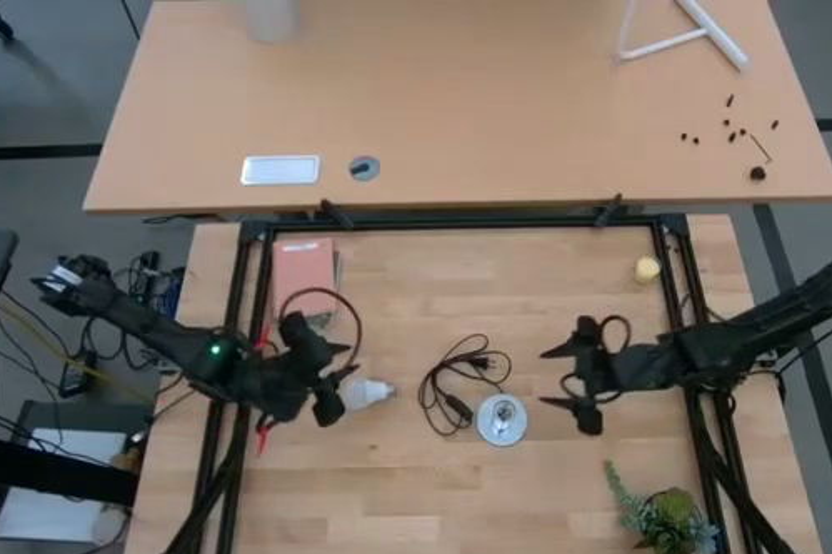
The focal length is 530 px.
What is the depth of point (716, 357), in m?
0.751
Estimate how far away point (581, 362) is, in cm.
79.1
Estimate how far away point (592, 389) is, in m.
0.773
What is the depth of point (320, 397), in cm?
81.3
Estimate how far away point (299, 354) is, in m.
0.794
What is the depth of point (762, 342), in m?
0.851
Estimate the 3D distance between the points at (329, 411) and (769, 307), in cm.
65.0
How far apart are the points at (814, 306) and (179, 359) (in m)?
0.851
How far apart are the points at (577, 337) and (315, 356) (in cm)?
41.5
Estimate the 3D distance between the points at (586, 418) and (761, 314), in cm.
28.6
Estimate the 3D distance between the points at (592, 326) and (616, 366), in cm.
7.9
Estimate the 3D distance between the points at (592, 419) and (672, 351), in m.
0.156
